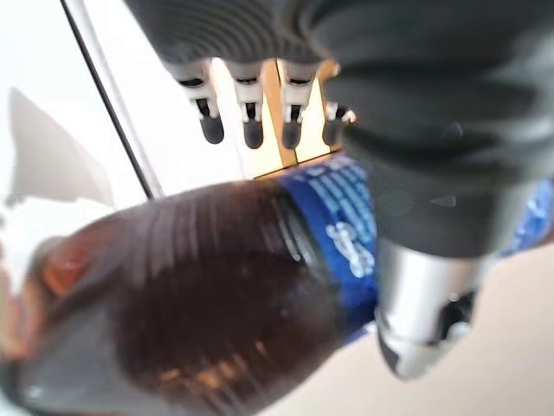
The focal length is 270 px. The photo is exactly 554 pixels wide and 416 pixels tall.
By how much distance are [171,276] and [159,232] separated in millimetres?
17

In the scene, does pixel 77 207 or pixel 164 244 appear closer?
pixel 164 244

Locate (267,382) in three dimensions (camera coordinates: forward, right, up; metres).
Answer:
(0.075, -0.004, -0.044)

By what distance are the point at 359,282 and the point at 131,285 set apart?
68 mm

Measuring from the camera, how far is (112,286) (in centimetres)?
7.7

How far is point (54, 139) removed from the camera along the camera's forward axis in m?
0.17

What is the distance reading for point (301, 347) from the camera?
0.08 m

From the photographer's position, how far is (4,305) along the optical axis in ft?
0.26

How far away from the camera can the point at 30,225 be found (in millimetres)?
129

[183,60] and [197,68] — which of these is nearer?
[183,60]

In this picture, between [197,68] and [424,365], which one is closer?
[424,365]

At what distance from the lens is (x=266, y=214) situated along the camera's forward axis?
8.8cm

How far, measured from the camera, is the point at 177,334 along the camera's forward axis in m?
0.07

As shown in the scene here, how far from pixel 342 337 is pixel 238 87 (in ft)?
0.44

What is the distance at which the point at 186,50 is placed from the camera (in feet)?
0.25

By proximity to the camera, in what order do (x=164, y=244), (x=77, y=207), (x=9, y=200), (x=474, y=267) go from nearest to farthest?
(x=474, y=267)
(x=164, y=244)
(x=9, y=200)
(x=77, y=207)

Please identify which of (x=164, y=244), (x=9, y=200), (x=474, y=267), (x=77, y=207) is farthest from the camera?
(x=77, y=207)

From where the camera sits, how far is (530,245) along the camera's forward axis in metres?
0.11

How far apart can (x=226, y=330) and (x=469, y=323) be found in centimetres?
6.5

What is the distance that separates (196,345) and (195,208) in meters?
0.04

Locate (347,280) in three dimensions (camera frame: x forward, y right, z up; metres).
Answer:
(0.086, 0.020, -0.018)

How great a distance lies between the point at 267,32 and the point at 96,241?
79 mm

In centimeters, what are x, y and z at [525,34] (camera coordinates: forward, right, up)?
(4.0, 3.6, 2.8)
